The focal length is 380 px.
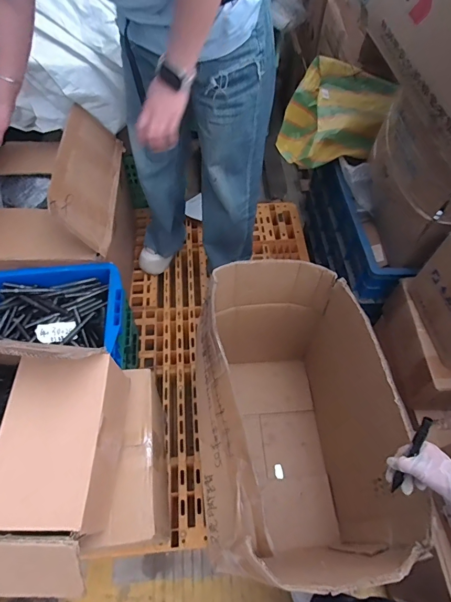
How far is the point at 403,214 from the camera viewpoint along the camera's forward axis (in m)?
0.900

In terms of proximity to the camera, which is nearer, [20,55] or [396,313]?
[20,55]

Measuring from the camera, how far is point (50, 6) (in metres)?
1.051

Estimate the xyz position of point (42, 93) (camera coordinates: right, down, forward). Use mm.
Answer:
(-528, -599, 1095)

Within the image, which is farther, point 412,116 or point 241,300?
point 241,300

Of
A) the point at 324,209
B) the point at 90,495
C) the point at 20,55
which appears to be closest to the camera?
the point at 90,495

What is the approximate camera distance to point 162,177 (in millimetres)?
1089

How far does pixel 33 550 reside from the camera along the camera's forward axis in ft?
1.761

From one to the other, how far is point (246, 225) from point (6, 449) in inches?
32.10

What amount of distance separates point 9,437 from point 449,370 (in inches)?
34.28

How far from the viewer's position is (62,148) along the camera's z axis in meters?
1.009

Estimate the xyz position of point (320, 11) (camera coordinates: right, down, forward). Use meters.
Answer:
(0.385, -1.178, 1.543)

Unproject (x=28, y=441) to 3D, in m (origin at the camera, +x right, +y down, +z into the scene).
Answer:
(-0.309, 0.220, 0.594)

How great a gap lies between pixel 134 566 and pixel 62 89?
52.53 inches

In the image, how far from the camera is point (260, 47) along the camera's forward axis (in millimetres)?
743

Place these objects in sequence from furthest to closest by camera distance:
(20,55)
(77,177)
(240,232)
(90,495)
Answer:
1. (240,232)
2. (77,177)
3. (20,55)
4. (90,495)

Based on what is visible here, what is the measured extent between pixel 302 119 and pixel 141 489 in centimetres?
119.1

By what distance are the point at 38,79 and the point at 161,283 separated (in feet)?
2.291

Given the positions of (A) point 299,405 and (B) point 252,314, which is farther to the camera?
(A) point 299,405

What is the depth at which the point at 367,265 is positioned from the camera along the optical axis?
3.282ft

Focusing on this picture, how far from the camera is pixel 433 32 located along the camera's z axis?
618 millimetres

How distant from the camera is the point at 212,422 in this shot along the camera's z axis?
29.87 inches

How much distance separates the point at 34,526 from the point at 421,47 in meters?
0.982
